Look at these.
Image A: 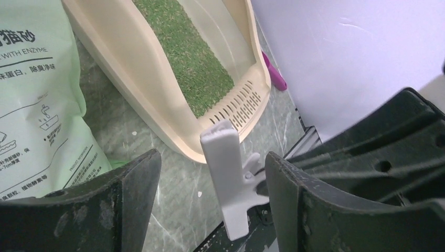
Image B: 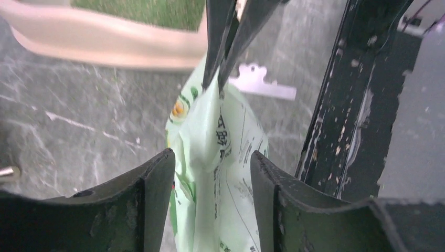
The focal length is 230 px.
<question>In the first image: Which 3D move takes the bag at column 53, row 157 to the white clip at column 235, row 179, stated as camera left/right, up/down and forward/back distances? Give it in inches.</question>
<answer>right 6.1 inches; down 0.3 inches; back 2.0 inches</answer>
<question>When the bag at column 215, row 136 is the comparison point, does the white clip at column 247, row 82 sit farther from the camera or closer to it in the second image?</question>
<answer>farther</answer>
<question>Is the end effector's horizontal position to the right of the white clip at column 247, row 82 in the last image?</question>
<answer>no</answer>
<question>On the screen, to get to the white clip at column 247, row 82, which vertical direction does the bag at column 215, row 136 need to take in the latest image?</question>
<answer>up</answer>
